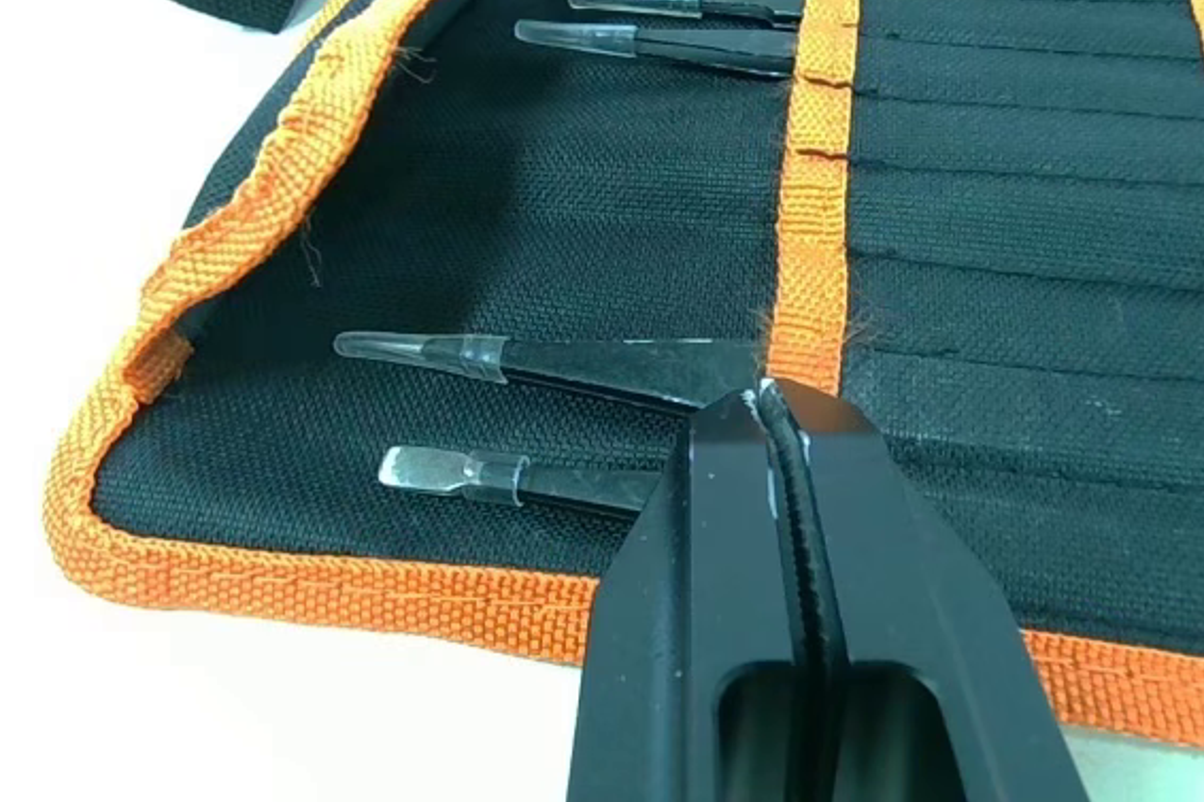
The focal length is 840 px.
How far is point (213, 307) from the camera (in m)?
0.116
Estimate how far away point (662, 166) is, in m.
0.130
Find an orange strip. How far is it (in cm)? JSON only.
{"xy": [811, 283], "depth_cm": 11.4}
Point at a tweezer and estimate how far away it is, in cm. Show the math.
Location: (762, 52)
Edges: (532, 43), (793, 54)
Size in the image = √((793 - 532)² + (54 - 43)²) = 261 px
Real size ≈ 4.6 cm
Distance = focal length · real size / size in the image = 840 · 4.6 / 261 = 14.8 cm
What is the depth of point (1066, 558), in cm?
9.3
